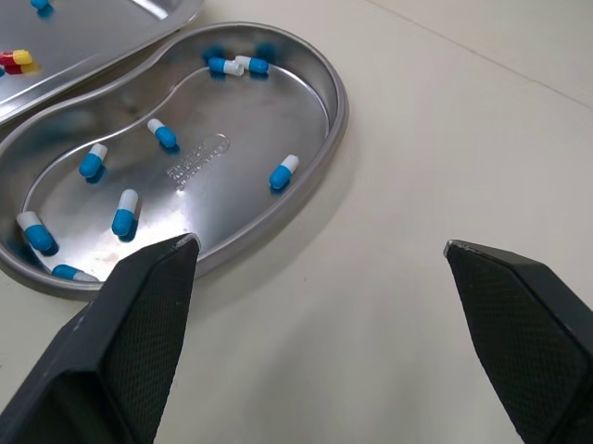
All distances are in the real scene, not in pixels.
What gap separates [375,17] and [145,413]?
297 mm

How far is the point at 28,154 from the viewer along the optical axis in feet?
0.533

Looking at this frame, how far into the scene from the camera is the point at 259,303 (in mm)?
153

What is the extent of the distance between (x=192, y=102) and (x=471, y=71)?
18.9 centimetres

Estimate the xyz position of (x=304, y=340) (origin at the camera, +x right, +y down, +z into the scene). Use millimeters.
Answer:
(3, 47, 144)

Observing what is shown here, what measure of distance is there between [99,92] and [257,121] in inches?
3.15

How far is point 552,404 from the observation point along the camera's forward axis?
0.203ft

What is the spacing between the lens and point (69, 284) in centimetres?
12.6

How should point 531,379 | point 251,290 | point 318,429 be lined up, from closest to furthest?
point 531,379 → point 318,429 → point 251,290

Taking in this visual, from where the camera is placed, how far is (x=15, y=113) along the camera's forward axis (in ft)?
0.533

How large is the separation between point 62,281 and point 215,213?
0.069 m

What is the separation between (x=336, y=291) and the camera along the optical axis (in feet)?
0.513

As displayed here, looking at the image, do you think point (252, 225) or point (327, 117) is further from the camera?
point (327, 117)

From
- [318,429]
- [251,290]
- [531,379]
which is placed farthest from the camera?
[251,290]

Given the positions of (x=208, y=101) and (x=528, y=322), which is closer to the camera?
(x=528, y=322)

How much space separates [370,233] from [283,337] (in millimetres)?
64

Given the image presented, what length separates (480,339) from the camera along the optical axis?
85mm

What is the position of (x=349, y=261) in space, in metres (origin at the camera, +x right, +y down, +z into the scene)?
(0.024, 0.017, 0.165)

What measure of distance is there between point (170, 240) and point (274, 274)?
7.7 cm

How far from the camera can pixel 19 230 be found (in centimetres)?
15.7

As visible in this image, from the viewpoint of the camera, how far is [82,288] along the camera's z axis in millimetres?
126

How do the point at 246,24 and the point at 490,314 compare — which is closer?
the point at 490,314

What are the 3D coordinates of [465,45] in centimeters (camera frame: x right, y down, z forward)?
(12.4, -13.1, 26.2)
